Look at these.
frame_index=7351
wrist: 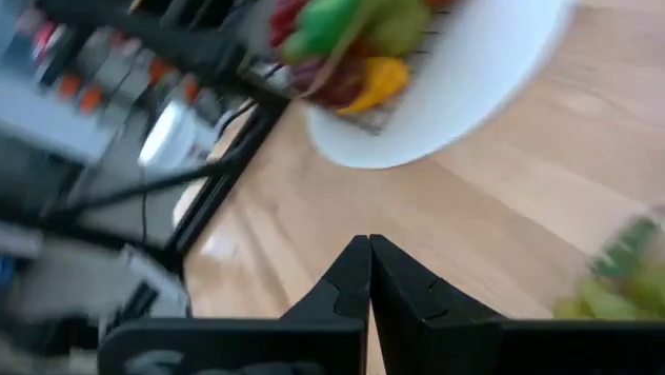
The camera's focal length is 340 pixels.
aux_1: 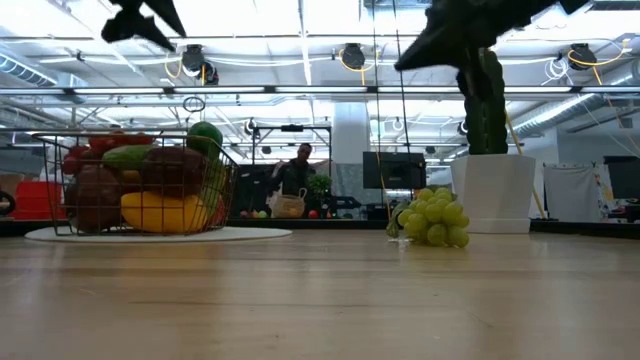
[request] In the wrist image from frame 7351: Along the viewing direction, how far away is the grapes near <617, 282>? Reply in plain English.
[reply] The distance between the camera and the grapes near <617, 282> comes out to 18 cm.
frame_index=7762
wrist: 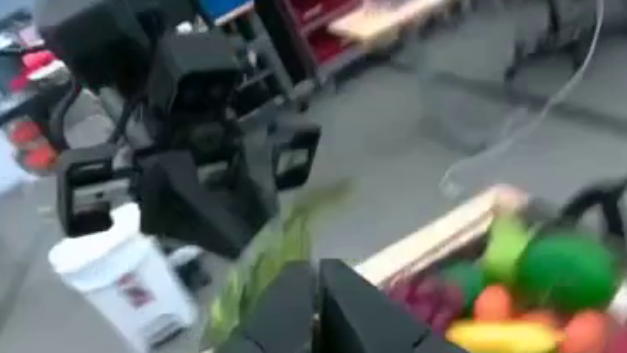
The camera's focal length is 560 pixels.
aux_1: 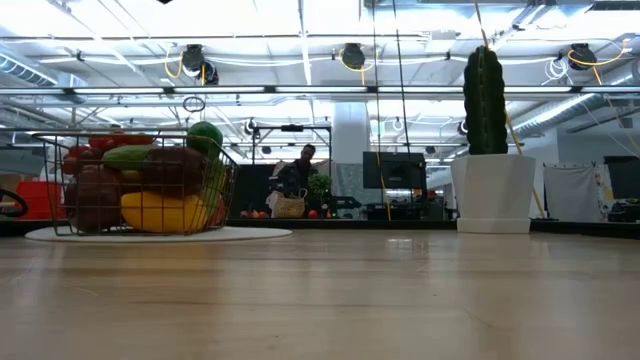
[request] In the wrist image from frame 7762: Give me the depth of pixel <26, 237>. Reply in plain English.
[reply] The depth of pixel <26, 237> is 465 cm.
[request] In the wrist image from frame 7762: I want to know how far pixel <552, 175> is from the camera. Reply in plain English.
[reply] From the look of it, pixel <552, 175> is 236 cm from the camera.
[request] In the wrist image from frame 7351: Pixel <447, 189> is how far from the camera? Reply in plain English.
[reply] Along the camera's viewing axis, pixel <447, 189> is 33 cm out.
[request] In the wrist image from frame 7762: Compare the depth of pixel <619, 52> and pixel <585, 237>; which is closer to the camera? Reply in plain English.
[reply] Out of pixel <619, 52> and pixel <585, 237>, closest to the camera is pixel <585, 237>.
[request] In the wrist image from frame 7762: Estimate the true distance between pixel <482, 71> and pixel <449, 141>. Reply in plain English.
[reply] The Euclidean distance from pixel <482, 71> to pixel <449, 141> measures 85 cm.
